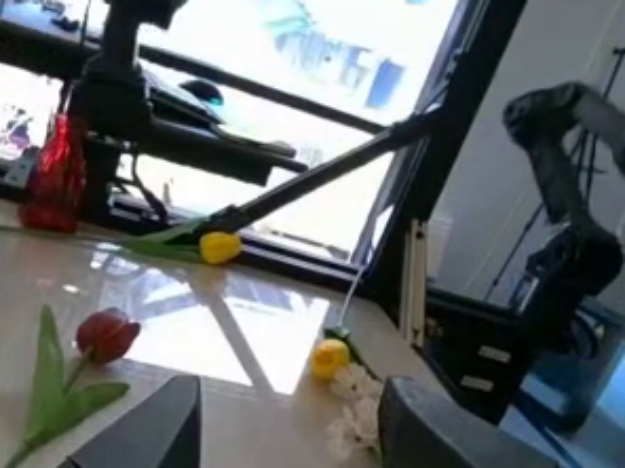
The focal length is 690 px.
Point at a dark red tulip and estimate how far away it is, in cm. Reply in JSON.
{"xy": [108, 334], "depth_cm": 47.3}
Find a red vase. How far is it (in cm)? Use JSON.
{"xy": [58, 184], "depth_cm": 68.2}
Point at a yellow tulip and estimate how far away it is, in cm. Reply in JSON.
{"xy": [220, 243], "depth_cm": 75.9}
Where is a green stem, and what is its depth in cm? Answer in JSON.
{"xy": [24, 452], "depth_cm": 35.8}
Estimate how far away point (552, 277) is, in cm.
87.0
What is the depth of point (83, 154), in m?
0.722
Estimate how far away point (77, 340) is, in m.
0.474
